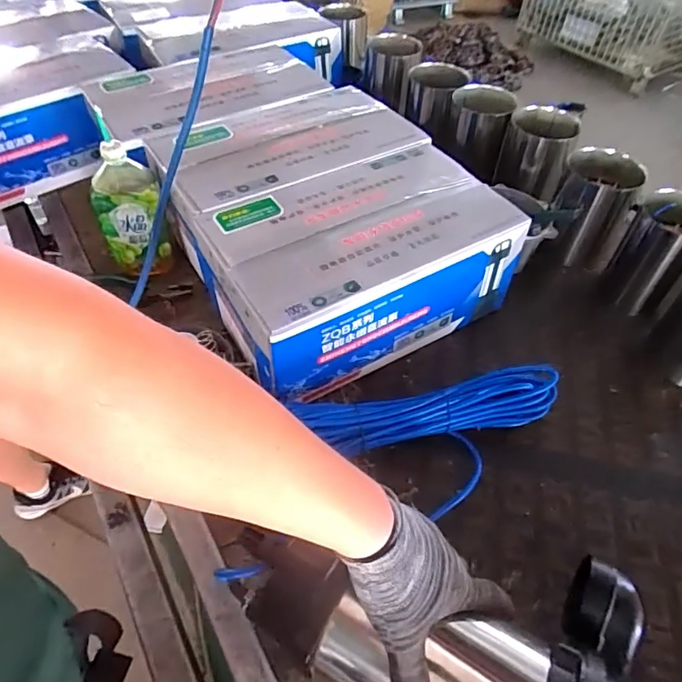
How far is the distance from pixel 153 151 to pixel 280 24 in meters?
0.531

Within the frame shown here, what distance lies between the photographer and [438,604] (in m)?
0.401

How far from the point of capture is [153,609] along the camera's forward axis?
53.7 centimetres

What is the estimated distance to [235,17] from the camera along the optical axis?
1.137 meters

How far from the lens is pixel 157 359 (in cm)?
26.8

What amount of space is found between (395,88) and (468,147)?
0.211 meters

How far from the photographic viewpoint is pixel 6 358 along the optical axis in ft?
0.739

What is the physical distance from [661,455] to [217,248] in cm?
63.1

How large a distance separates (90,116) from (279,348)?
680 mm

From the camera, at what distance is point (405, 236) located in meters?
0.656

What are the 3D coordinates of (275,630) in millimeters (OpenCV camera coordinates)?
(-56, 249, 445)

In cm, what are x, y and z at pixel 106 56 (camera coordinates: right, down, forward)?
(-46.1, -55.9, 99.6)

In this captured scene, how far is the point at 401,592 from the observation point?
376 millimetres

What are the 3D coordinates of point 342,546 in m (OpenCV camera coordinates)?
(0.001, 0.145, 0.364)

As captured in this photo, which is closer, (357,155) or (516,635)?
(516,635)

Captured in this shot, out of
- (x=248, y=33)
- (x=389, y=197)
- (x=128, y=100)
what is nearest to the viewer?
(x=389, y=197)

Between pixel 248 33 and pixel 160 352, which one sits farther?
pixel 248 33

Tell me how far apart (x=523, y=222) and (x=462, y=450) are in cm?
31.5

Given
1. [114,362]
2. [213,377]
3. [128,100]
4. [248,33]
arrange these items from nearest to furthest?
[114,362] → [213,377] → [128,100] → [248,33]

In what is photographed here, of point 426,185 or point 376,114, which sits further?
point 376,114

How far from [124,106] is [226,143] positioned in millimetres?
255

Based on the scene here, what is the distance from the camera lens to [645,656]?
52.5 cm

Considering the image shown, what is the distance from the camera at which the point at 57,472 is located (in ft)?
4.429
